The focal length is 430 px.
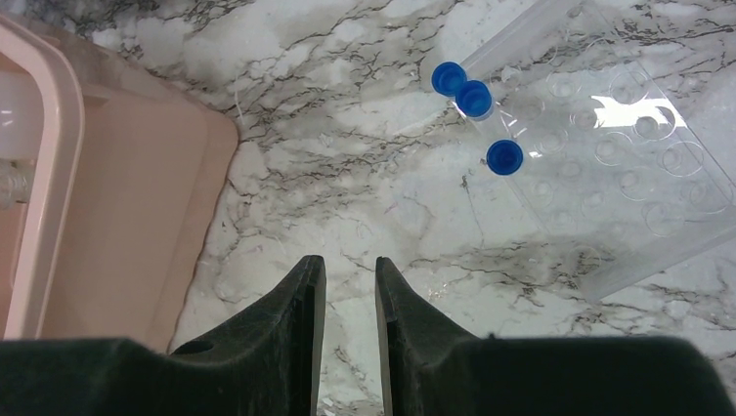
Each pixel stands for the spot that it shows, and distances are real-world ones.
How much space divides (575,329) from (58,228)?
27.2 centimetres

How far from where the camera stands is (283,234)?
0.31 m

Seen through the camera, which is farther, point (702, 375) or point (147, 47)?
point (147, 47)

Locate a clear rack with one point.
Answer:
(622, 180)

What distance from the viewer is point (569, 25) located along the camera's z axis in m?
0.22

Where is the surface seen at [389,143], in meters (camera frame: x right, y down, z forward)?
(0.014, -0.041, 0.271)

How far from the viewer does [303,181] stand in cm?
30.0

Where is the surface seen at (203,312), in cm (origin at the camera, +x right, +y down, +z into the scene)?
(-13.9, 8.8, 35.4)

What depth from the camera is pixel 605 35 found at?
216 mm

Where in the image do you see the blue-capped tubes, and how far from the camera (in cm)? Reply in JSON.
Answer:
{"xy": [475, 97], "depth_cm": 16.0}

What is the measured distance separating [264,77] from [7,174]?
0.20 metres

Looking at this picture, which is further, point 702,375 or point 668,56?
point 668,56

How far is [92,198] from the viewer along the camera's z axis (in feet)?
0.70

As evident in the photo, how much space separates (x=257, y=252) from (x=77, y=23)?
11.14 inches

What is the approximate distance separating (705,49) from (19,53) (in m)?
0.31

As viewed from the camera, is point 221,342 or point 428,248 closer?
point 221,342

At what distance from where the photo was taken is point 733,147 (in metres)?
0.20

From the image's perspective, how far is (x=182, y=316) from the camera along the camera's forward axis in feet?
1.21

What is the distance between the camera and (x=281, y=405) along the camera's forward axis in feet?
0.25
